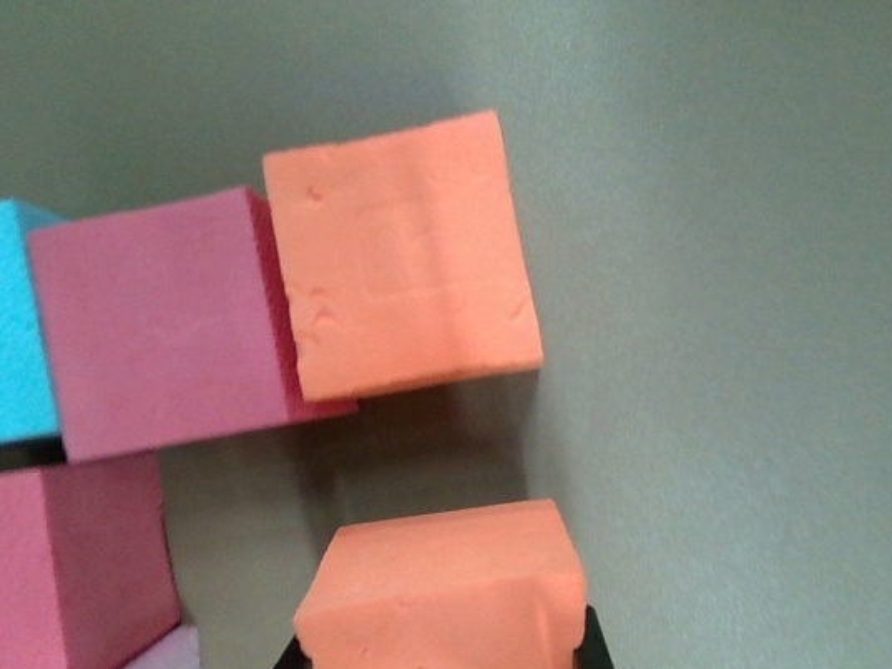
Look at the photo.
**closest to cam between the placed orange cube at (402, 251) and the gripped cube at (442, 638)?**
gripped cube

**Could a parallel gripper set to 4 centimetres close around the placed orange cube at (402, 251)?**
no

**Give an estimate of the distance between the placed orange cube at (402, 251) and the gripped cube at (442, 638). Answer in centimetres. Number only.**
8.7

